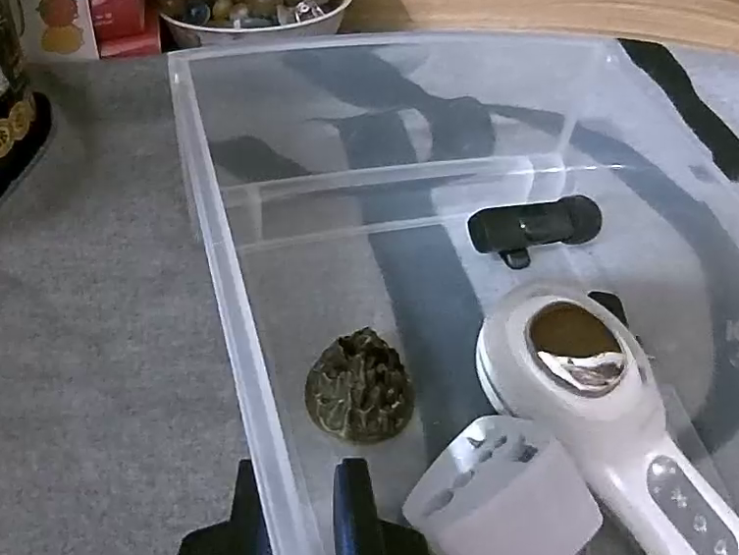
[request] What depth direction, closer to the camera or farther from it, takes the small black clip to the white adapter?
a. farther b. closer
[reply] b. closer
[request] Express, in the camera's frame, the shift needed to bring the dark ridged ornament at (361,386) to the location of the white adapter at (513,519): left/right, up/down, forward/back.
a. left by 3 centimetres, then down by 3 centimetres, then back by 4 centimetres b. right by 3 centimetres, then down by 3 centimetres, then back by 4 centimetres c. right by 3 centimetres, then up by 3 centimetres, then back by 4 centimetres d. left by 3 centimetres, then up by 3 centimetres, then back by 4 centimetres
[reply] b. right by 3 centimetres, then down by 3 centimetres, then back by 4 centimetres
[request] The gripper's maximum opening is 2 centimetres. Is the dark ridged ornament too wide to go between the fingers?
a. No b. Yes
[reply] b. Yes
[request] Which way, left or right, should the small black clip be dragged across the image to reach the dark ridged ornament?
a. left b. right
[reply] a. left
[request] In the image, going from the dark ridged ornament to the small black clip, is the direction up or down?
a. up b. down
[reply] a. up
